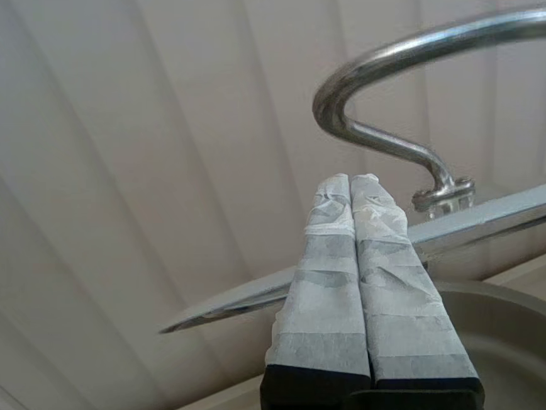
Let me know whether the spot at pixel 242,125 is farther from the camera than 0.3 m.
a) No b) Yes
b) Yes
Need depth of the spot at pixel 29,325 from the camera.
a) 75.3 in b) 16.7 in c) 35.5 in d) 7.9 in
b) 16.7 in
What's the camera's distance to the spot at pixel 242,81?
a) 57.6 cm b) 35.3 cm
b) 35.3 cm
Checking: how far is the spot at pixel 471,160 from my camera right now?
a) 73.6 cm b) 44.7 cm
b) 44.7 cm
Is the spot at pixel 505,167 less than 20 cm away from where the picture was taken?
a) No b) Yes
a) No
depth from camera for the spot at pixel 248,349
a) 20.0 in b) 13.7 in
a) 20.0 in
